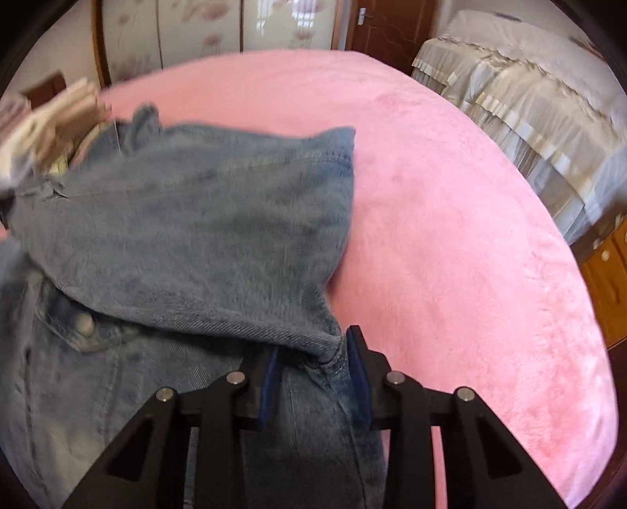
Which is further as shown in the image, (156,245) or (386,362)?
(156,245)

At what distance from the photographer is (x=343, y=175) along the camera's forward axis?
172 millimetres

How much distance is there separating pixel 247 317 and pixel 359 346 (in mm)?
55

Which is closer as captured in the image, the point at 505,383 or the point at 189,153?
the point at 505,383

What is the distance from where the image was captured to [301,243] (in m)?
0.140

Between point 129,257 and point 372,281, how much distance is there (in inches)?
6.78

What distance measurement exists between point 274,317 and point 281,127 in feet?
0.790

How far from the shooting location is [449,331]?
0.425ft

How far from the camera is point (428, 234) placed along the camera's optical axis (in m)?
0.169

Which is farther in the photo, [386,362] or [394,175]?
[394,175]

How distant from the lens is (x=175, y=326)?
10.7cm

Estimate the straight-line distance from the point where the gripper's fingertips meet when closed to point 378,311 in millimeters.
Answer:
39

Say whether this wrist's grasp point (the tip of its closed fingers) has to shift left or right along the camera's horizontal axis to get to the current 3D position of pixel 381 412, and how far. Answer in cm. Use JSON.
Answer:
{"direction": "right", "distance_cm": 2.1}

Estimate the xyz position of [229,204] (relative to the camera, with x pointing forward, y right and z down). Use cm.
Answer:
(16.1, -6.1, -4.7)

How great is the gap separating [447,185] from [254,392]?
0.800 ft

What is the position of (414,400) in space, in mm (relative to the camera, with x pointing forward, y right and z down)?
(65, 33, 42)

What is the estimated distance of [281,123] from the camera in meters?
0.259

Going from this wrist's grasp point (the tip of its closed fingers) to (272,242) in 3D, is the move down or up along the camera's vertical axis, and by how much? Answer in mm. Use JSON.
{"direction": "up", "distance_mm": 53}

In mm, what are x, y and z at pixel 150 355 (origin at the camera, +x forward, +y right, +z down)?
(106, -92, 48)

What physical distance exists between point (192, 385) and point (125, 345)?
0.054 metres

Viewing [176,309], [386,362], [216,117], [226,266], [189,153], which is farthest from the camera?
[216,117]

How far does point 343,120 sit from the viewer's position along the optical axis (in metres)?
0.272

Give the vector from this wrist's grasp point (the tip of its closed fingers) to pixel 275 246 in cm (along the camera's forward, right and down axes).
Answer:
(1.1, -2.4, -5.0)

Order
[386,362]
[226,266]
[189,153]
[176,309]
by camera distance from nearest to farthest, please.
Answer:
[386,362]
[176,309]
[226,266]
[189,153]

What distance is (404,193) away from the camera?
19.2 centimetres

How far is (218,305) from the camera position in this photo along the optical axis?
120 mm

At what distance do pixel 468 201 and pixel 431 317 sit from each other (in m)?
0.144
